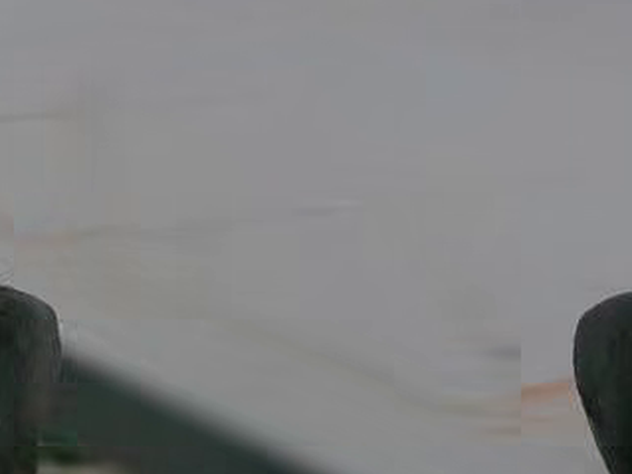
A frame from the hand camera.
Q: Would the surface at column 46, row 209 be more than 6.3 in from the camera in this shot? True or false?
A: True.
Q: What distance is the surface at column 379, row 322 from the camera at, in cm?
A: 22.4 cm.
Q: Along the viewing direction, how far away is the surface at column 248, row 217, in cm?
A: 27.5 cm.
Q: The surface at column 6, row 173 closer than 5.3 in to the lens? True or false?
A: False.
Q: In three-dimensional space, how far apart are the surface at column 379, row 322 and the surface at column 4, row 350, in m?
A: 0.151 m.
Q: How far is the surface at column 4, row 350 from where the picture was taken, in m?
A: 0.082 m.
